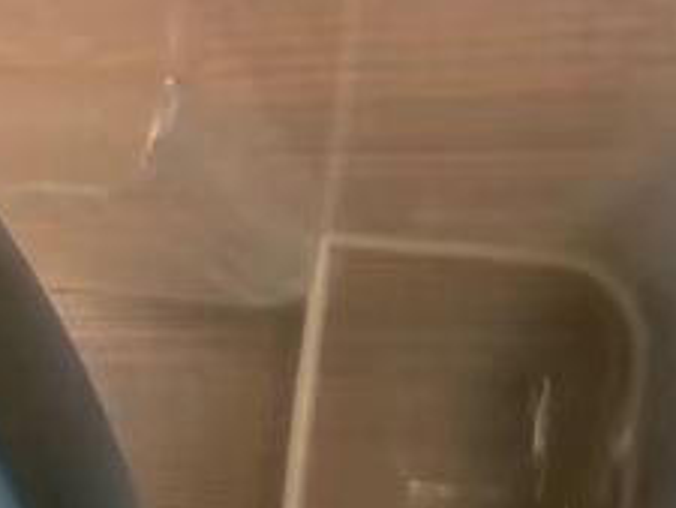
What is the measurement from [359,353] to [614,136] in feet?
0.234

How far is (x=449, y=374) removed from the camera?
0.221 meters

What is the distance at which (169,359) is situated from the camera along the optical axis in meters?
0.230

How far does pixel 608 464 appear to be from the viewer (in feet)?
0.699

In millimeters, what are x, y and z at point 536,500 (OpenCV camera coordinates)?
(42, 53, 215)

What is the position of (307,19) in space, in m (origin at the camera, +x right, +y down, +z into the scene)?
(-0.008, -0.055, 0.239)

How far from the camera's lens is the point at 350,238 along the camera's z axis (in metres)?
0.229

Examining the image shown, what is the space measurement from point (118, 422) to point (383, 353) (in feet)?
0.215

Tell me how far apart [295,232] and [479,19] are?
6.3 centimetres

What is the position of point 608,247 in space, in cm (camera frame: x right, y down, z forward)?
(5.6, -0.1, 21.9)

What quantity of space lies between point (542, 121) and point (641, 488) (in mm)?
81

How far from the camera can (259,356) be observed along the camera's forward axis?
227 mm

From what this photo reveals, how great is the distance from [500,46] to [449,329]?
0.064 m

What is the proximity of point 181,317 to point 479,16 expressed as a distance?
97 millimetres

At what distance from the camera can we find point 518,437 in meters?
0.217

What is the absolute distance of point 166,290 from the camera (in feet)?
0.763

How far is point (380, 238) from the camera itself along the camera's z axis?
228mm

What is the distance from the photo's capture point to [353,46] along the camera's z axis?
23.6 cm
